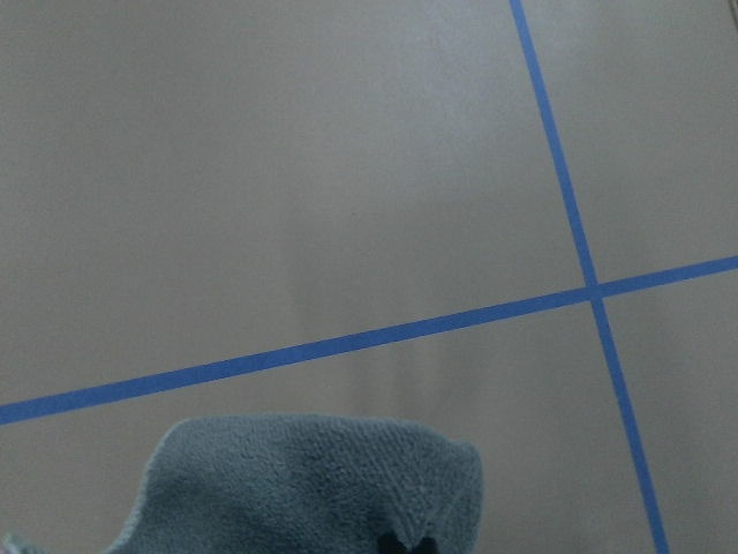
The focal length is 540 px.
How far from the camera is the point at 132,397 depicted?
0.985ft

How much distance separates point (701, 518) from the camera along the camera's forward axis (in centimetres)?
37.3

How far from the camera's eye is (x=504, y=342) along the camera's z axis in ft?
1.186

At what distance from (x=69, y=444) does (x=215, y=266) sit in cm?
12.4

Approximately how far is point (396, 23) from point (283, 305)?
0.725ft

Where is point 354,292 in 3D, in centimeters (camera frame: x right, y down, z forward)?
(-1.0, 0.8, 34.3)

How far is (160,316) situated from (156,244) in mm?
44

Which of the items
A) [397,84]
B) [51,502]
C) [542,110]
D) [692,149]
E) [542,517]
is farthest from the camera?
[692,149]

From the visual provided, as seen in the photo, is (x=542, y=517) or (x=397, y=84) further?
(x=397, y=84)

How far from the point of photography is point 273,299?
329mm

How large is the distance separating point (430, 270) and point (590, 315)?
0.123m

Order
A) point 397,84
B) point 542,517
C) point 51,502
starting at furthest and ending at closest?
1. point 397,84
2. point 542,517
3. point 51,502

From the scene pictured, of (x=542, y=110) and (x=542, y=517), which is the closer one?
(x=542, y=517)

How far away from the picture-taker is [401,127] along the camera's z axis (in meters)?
0.373

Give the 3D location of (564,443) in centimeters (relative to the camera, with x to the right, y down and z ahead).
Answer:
(13.0, 10.9, 35.8)

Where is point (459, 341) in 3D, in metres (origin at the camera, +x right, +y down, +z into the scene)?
(0.059, 0.040, 0.354)

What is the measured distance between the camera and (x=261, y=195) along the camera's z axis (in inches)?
13.38

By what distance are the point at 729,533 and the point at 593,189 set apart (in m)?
0.263

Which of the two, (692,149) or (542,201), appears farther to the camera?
(692,149)

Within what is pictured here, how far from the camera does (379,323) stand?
0.343m

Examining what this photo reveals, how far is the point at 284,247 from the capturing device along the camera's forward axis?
1.106ft

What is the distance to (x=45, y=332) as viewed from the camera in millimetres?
296

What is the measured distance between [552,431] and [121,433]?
0.267 m
